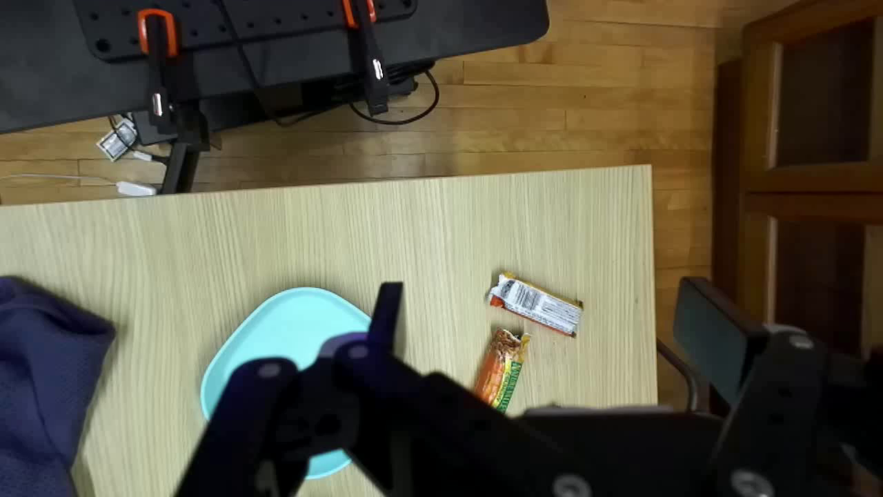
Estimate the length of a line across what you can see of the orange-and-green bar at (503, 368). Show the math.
Physical size ~ 4.6 cm
Endpoints: (482, 361), (519, 374)
Size in the image = sqrt((519 - 482)**2 + (374 - 361)**2) = 39 px
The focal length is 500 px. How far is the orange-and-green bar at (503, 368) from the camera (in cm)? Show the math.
Distance = focal length * physical size / size in the image = 500 * 4.6 / 39 = 59.0 cm
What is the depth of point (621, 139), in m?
1.427
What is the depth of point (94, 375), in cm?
48.0
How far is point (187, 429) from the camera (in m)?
0.529
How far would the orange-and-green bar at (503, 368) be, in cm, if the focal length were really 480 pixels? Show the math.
Distance = focal length * physical size / size in the image = 480 * 4.6 / 39 = 56.6 cm
